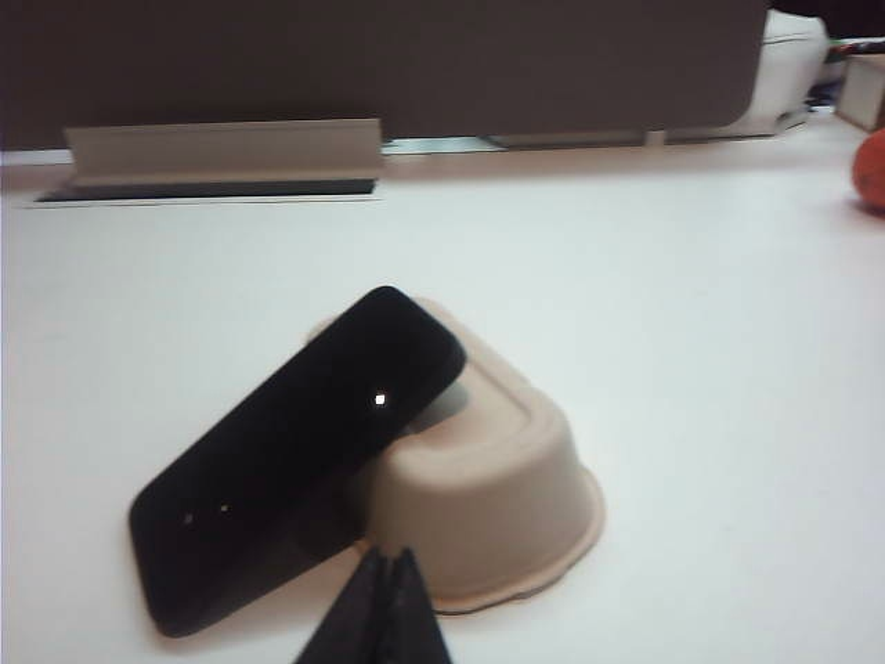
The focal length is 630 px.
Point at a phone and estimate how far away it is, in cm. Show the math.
Location: (250, 508)
Edges: (147, 601), (454, 336)
Span in pixels = sqrt((454 - 147)^2 + (601 - 336)^2) = 406 px
True span ≈ 16.1 cm
Distance from the camera = focal length * true span / span in pixels = 630 * 16.1 / 406 = 25.0 cm
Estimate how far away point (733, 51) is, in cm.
70.2
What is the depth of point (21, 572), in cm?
27.5
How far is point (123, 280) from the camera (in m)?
0.517
